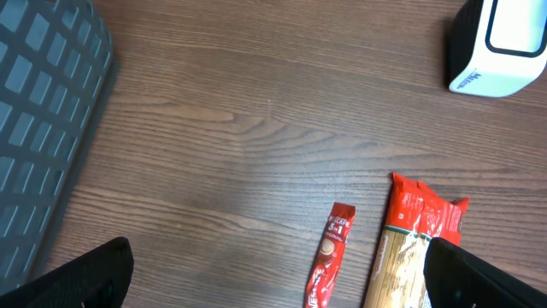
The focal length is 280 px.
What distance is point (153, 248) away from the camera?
0.32m

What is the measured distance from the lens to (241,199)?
332 mm

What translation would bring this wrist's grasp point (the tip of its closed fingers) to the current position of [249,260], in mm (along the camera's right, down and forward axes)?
(-28, 87, 223)

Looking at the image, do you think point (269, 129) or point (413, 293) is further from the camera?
point (269, 129)

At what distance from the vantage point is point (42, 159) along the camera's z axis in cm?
24.7

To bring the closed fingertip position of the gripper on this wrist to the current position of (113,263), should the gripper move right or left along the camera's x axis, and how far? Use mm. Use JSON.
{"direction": "left", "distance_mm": 48}

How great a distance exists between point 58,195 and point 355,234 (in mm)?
326

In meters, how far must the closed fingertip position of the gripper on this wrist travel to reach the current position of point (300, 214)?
0.24

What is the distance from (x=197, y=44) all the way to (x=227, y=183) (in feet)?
0.64

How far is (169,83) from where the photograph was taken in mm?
359

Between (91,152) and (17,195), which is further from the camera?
(91,152)

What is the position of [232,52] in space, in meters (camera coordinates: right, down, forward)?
(-0.058, -0.138, 0.373)

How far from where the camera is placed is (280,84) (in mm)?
367

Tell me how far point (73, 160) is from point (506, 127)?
1.755 ft

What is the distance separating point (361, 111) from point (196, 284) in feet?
0.95

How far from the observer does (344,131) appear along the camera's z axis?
0.36m

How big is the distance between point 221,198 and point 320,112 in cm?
16.5

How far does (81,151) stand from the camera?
318mm

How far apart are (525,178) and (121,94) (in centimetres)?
53.1

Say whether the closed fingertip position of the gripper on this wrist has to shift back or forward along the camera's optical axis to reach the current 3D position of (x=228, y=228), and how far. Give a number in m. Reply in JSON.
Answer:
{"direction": "forward", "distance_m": 0.229}

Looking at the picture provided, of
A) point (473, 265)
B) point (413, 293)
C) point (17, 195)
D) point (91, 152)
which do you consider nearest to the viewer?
point (473, 265)

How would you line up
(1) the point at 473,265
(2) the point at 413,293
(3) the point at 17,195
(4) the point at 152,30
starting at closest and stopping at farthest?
(1) the point at 473,265
(3) the point at 17,195
(2) the point at 413,293
(4) the point at 152,30

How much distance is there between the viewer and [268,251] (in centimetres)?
32.1

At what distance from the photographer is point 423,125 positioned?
0.36 metres

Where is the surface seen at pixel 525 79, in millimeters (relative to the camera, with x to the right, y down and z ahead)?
(301, -91, 331)

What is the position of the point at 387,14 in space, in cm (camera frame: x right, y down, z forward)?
(16.3, -20.4, 40.0)
